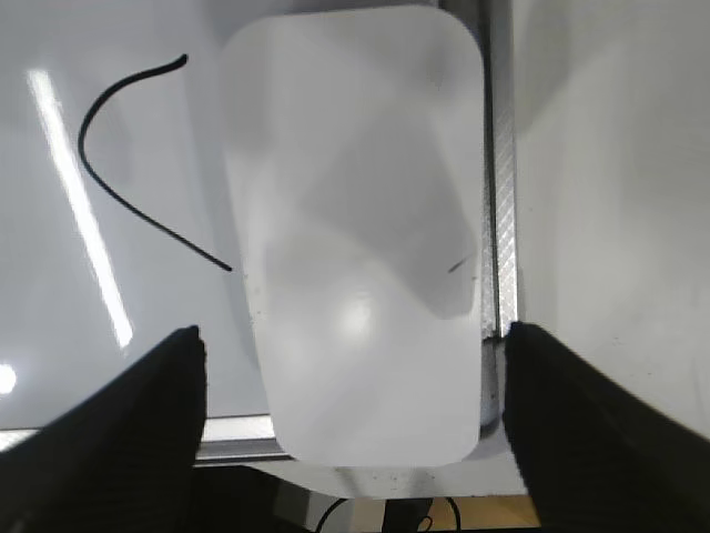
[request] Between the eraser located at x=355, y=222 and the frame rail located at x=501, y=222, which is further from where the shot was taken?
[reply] frame rail
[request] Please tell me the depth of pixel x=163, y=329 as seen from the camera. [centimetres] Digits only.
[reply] 18.6
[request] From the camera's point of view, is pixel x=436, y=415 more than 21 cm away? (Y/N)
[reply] N
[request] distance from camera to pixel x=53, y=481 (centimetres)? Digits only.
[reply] 6.7
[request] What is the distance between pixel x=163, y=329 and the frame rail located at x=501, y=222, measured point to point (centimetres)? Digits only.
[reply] 11.7
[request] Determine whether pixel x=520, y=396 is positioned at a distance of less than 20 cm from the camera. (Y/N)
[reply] Y
